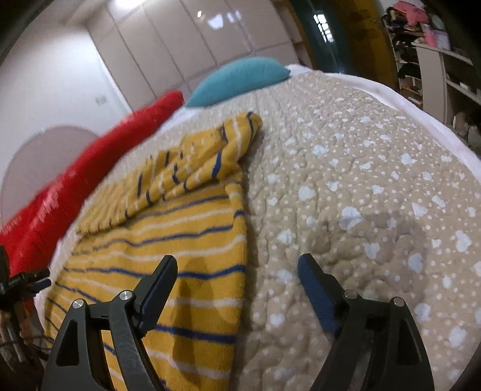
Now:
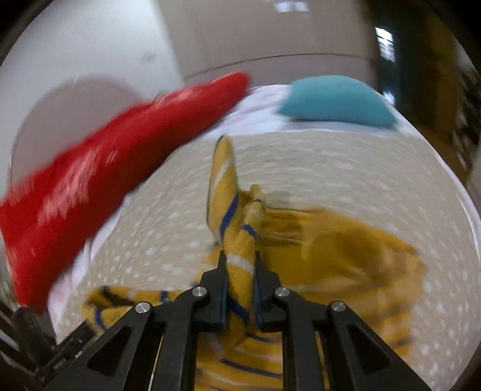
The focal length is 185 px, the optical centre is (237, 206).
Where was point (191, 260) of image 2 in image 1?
hidden
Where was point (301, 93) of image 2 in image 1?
[206, 84]
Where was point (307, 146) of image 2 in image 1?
[203, 115]
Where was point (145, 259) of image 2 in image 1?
hidden
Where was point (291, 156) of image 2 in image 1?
[190, 126]
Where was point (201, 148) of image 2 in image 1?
[135, 150]
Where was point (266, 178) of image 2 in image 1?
[169, 145]
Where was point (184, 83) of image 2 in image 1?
hidden
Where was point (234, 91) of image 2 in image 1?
[167, 106]
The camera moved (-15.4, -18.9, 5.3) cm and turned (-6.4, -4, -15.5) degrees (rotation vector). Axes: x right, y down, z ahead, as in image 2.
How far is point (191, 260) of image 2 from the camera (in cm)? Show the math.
Same point in image 1: hidden, so can't triangulate
Estimated depth ≈ 28.8 cm
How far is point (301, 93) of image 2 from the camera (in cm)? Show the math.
Same point in image 1: (206, 84)
Lens distortion: too large to triangulate
Estimated depth ≈ 51.1 cm
